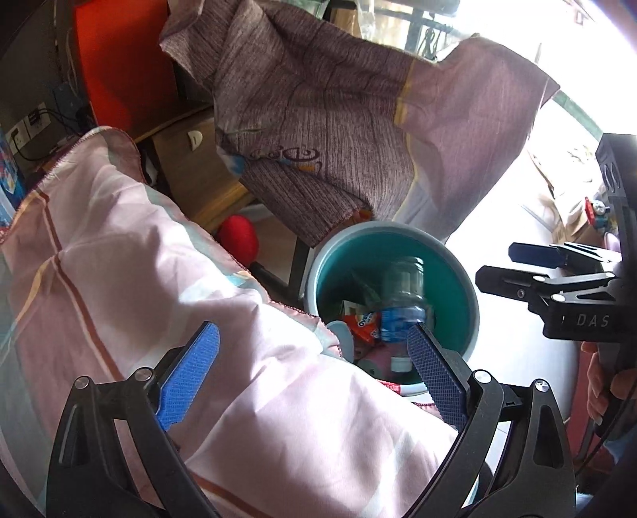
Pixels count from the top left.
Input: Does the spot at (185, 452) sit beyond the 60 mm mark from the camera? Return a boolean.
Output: true
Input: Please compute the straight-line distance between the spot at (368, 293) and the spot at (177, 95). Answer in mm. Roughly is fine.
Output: 596 mm
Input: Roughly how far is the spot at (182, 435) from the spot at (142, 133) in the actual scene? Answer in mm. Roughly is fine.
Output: 494 mm
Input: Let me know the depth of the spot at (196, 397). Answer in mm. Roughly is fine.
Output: 137 mm
